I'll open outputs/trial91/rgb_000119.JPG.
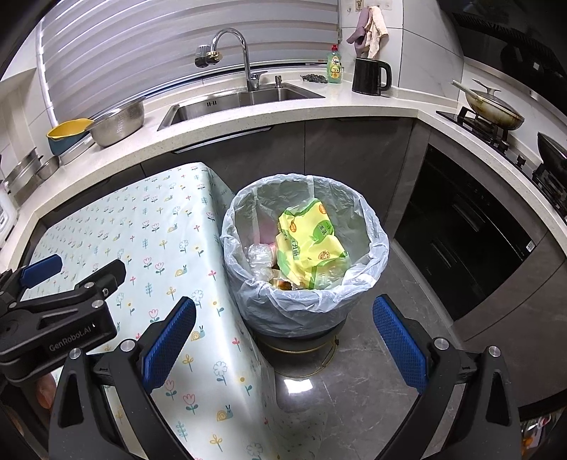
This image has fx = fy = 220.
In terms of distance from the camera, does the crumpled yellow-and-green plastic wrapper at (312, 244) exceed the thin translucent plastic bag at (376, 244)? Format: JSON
{"result": true}
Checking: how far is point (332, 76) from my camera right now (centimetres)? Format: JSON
{"result_cm": 87.2}
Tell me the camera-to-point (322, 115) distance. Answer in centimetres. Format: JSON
{"result_cm": 59.3}
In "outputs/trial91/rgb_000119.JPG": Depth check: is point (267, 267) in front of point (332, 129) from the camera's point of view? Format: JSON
{"result": true}
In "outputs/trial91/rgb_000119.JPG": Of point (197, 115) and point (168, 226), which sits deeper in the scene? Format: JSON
{"result": "point (197, 115)"}
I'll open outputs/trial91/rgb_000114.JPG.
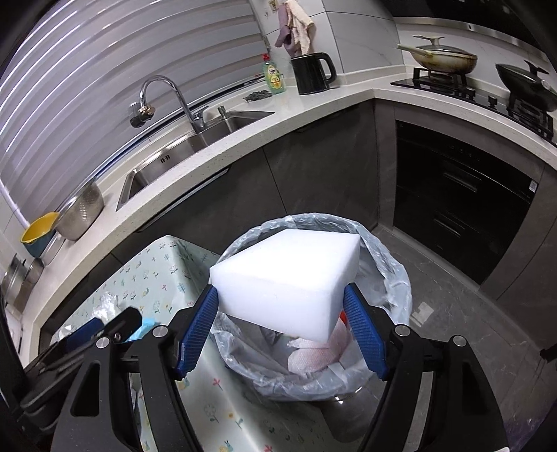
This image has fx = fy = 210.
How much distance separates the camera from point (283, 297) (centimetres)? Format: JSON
{"result_cm": 9.6}
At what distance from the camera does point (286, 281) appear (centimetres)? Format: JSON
{"result_cm": 9.5}
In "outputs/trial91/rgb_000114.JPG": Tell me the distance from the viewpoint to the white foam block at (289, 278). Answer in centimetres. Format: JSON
{"result_cm": 9.8}
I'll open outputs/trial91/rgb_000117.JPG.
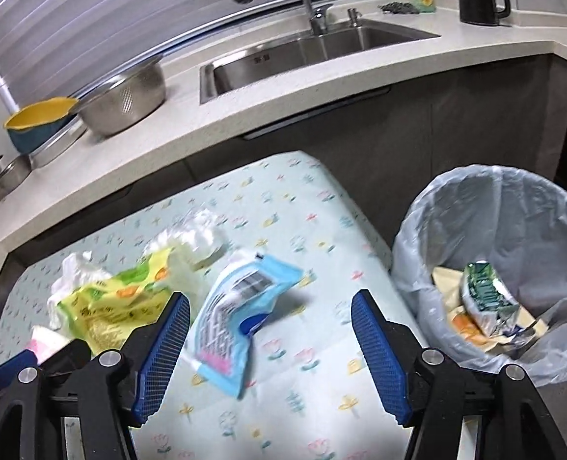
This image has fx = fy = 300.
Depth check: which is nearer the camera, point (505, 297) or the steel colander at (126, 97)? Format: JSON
{"result": "point (505, 297)"}
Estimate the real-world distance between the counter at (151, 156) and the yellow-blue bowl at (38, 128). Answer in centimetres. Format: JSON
{"result_cm": 53.8}
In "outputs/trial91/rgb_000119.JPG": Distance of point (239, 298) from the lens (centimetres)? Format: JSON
{"result_cm": 29.8}
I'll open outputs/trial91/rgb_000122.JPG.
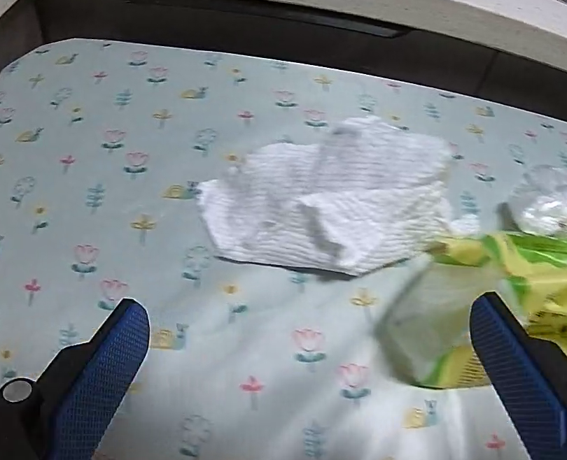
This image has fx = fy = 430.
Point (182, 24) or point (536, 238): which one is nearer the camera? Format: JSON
{"result": "point (536, 238)"}
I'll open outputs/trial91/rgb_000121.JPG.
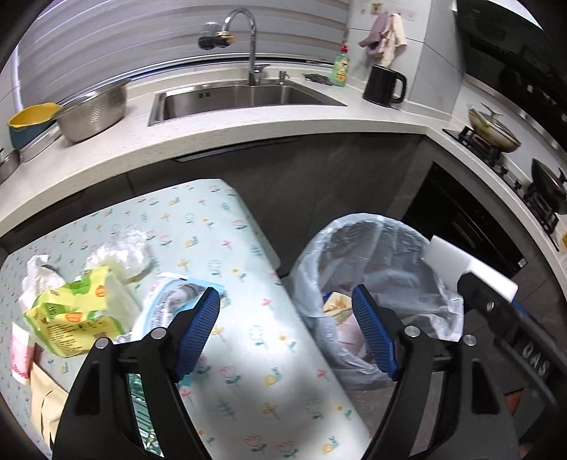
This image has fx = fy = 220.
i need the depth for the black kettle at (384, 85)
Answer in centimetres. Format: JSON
{"result_cm": 65.6}
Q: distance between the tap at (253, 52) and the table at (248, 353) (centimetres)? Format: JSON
{"result_cm": 91.0}
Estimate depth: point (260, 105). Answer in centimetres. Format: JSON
{"result_cm": 80.1}
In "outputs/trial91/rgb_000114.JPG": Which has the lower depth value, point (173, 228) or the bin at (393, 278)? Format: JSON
{"result": "bin at (393, 278)"}
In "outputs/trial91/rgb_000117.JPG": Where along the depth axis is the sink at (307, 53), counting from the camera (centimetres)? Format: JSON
{"result_cm": 85.6}
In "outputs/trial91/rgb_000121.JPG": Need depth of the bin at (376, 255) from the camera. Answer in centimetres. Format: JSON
{"result_cm": 38.7}
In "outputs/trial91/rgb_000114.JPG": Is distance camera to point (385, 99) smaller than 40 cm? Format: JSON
{"result": false}
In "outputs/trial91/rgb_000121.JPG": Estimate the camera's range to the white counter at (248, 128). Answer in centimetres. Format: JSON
{"result_cm": 40.7}
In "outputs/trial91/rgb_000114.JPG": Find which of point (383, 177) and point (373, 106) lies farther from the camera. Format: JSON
{"result": "point (383, 177)"}
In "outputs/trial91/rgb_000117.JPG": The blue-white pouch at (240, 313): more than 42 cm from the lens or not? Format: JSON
{"result": false}
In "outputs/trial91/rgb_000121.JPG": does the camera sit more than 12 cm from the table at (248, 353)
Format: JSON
{"result": true}
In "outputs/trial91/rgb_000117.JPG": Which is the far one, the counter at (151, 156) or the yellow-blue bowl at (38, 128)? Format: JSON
{"result": "yellow-blue bowl"}
